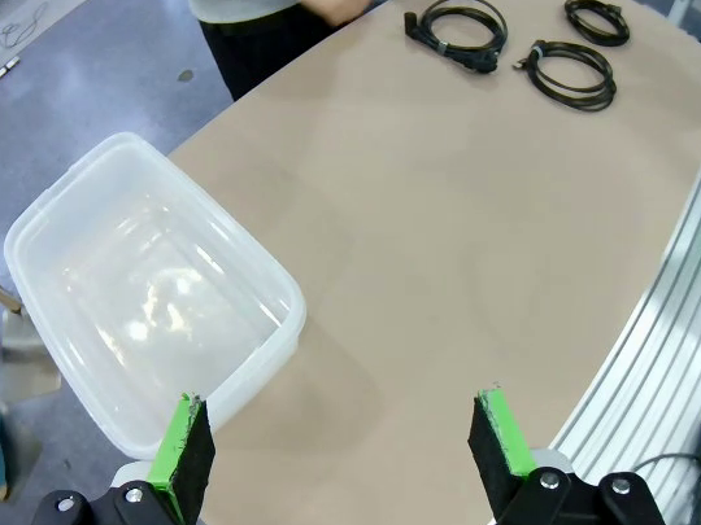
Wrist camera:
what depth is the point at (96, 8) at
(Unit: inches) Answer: Somewhere near 97.0 inches.
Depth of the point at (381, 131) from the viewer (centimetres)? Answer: Depth: 61.5 centimetres.
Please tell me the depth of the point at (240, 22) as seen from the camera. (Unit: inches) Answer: The depth is 29.2 inches.
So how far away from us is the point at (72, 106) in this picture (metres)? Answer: Close to 2.010 metres.
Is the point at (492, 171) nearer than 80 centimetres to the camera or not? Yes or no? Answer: Yes.
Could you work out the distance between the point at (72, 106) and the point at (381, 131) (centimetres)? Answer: roughly 210.8 centimetres
